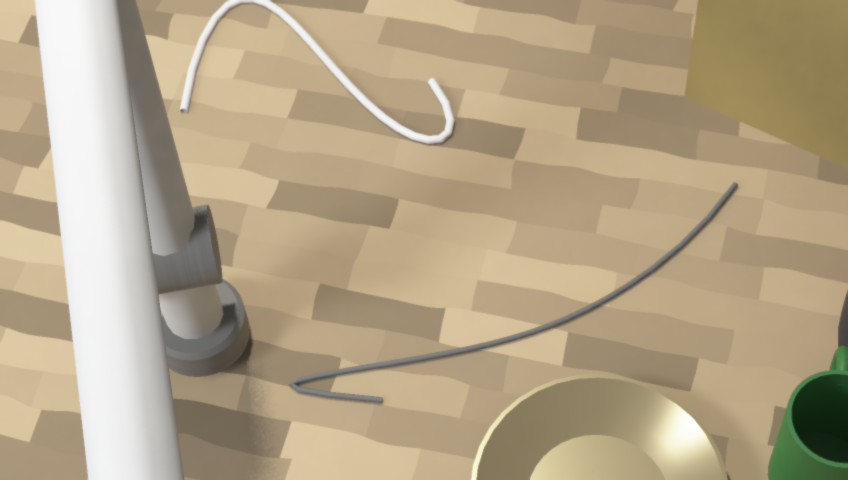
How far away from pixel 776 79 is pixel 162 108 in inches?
19.08

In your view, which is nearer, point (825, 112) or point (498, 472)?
point (498, 472)

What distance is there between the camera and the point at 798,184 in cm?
126.8

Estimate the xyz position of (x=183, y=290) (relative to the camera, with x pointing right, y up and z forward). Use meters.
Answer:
(-0.167, -0.035, 1.126)

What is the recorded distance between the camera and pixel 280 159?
1.307m

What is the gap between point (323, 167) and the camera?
4.266ft

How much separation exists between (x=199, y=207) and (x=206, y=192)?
18.5 cm

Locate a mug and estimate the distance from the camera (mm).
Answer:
(815, 427), 1149 mm

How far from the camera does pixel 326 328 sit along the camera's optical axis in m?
1.224

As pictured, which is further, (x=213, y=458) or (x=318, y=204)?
(x=318, y=204)

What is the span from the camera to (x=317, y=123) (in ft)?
4.341

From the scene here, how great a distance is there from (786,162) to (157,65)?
524mm

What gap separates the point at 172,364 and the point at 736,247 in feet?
1.430

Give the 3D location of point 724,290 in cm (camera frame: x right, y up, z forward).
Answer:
(22.7, -3.8, 122.3)

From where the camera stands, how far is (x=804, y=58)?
1199mm

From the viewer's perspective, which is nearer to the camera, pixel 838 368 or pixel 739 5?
pixel 838 368

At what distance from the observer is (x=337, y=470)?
1.164 metres

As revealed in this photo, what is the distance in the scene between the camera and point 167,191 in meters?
1.056
